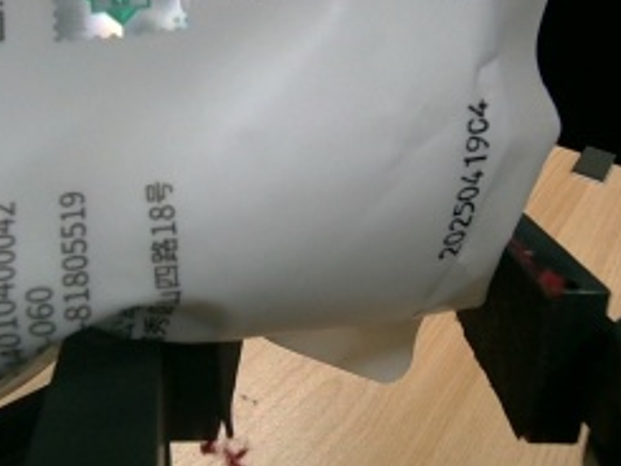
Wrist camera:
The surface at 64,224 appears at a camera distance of 6.0 centimeters.
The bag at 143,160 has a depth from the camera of 6.0 centimeters.
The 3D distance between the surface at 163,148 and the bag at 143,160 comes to 0.3 centimeters.
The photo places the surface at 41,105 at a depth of 6.0 centimeters.
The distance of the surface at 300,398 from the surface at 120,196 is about 16.1 centimeters.
